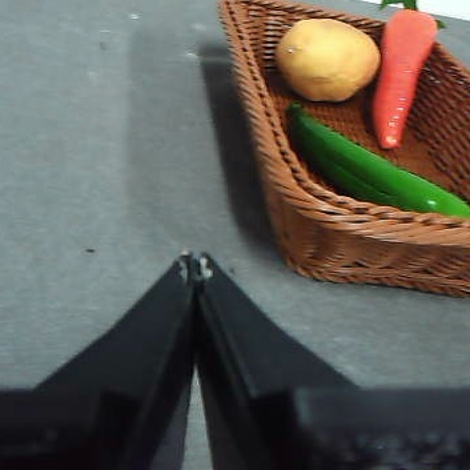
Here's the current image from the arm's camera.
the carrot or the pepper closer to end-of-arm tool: The pepper
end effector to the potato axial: 13 in
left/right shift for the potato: 4 in right
